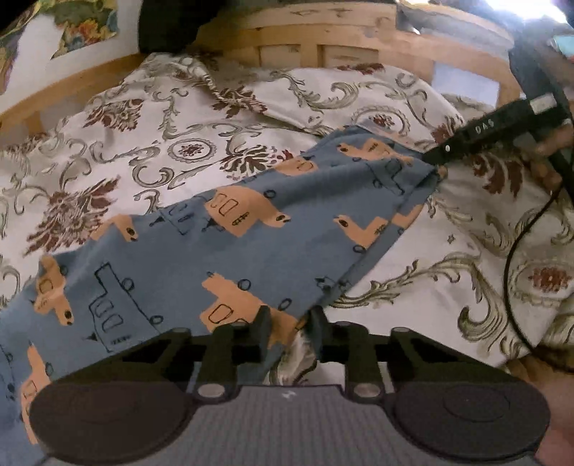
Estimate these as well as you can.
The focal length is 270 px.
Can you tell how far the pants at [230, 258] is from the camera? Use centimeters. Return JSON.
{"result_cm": 20.0}

